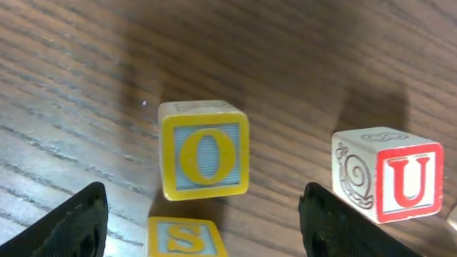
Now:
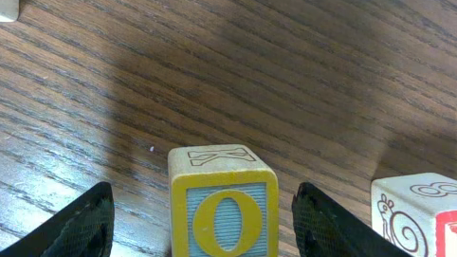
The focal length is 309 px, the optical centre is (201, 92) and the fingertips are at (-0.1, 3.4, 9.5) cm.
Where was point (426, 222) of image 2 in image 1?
[370, 160]
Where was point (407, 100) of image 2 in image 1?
[363, 65]
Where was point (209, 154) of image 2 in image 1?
[193, 104]
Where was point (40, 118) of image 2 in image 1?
[47, 75]
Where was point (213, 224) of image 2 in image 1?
[196, 157]
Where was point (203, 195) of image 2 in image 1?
[187, 133]
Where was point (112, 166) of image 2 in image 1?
[110, 118]
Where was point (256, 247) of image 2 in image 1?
[230, 176]
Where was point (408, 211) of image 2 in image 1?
[358, 154]
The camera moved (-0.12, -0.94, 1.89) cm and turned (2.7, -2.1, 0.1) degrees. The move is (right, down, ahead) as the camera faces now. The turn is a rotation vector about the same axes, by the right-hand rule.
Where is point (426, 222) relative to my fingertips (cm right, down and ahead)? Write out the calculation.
Match in image 1: (370, 160)
Lens distortion: small
Corrected for the turn = (370, 160) rotated by (-2.7, 2.1, -0.1) degrees = (387, 177)
Shift in y = 177 - 222 = -45 px
Pixels from centre = 177 - 92 = 85 px
Depth = (focal length · move down - pixels from centre · move ahead) / shift = (309 · (-0.94) - 85 · 1.89) / (-45) = (-290.46 - 160.65) / (-45) = -451.11 / (-45) = 10.0 cm
Right of the camera ≈ 7.4 cm
Down from the camera ≈ 4.3 cm
Offset = (right, down, depth) - fingertips = (7.4, 4.3, 10.0) - (-0.1, 3.4, 9.5) = (7.5, 0.9, 0.5) cm
If I closed now, would that point be between the fingertips? no
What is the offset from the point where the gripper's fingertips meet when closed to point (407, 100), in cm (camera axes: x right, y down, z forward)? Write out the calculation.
Match in image 1: (363, 65)
Lens distortion: small
Corrected for the turn = (363, 65) rotated by (-2.7, 2.1, -0.1) degrees = (377, 79)
Shift in x = 377 - 407 = -30 px
Pixels from centre = 377 - 201 = 176 px
Depth = (focal length · move right - pixels from centre · move ahead) / shift = (309 · (-0.12) - 176 · 1.89) / (-30) = (-37.08 - 332.64) / (-30) = -369.72 / (-30) = 12.3 cm
Right of the camera = (x - centre x) · depth / focal length = (407 - 201) · 12.3 / 309 = 8.2 cm
Down from the camera = (y - centre y) · depth / focal length = (100 - 92) · 12.3 / 309 = 0.3 cm
Offset = (right, down, depth) - fingertips = (8.2, 0.3, 12.3) - (-0.1, 3.4, 9.5) = (8.3, -3.1, 2.8) cm
If I closed now, would that point be between the fingertips? no
